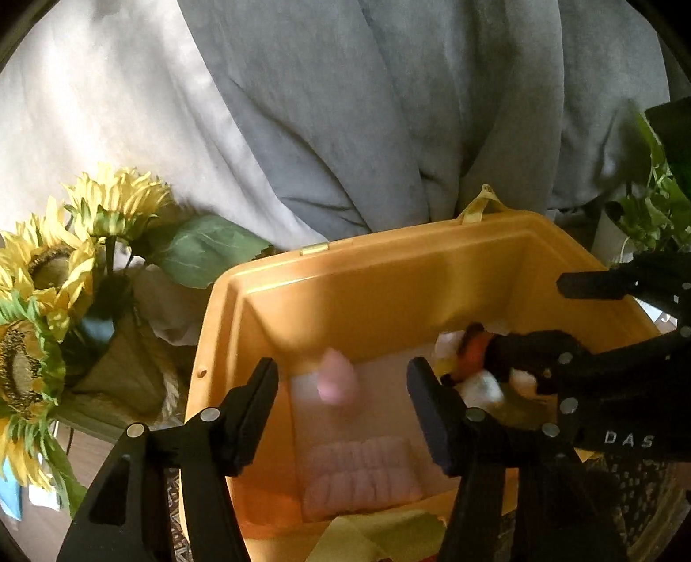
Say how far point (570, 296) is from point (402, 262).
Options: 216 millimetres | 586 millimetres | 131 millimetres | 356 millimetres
131 millimetres
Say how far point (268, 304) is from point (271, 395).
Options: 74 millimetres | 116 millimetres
116 millimetres
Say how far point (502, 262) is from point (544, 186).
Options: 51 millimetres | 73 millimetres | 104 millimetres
104 millimetres
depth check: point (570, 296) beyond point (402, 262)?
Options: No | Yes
No
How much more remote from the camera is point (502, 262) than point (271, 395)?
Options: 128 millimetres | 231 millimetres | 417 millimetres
128 millimetres
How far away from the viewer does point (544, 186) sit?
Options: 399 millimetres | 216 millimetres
216 millimetres
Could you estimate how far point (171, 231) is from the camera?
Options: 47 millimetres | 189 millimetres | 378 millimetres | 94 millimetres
189 millimetres
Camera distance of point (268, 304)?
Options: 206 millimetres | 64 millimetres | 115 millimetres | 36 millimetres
206 millimetres
